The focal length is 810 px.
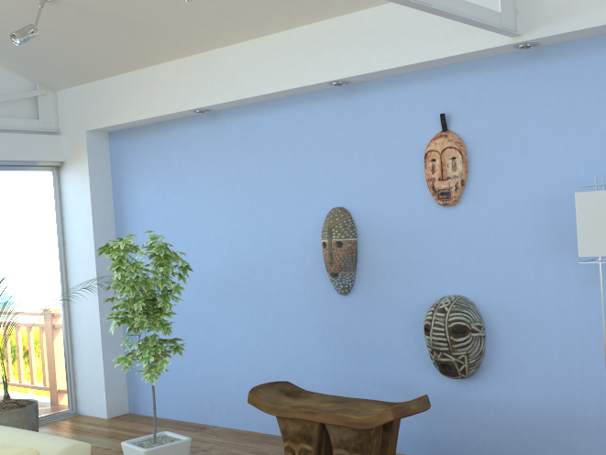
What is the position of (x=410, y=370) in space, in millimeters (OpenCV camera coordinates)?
(621, 826, 4668)

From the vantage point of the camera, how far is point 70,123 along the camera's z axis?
6434 mm

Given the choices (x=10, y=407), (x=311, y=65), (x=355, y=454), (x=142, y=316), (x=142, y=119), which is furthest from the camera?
(x=142, y=119)

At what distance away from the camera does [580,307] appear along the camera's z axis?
3965 mm

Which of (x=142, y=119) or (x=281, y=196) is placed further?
(x=142, y=119)

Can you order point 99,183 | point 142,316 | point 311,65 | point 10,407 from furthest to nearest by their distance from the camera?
point 99,183 > point 10,407 > point 311,65 > point 142,316

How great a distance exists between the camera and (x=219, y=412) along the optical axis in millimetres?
5767

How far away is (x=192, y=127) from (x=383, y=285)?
193 cm

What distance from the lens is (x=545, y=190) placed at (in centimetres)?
406

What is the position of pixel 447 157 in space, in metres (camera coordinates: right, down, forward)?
(0.79, -0.38, 4.38)

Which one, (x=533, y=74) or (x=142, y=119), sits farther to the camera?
(x=142, y=119)

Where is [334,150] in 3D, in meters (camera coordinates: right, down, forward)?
(0.19, -0.47, 4.96)

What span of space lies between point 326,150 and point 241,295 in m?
1.23

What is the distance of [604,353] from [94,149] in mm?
4120

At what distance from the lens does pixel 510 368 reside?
4238mm

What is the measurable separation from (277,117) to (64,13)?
4.84 feet

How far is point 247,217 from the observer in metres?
5.48

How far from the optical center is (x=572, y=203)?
13.0 ft

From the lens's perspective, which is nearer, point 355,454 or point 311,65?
point 355,454

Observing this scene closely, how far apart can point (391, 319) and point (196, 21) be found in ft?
7.07

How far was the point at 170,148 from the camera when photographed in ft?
19.6

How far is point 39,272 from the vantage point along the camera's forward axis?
6.43 metres

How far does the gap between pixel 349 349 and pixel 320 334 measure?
0.24m
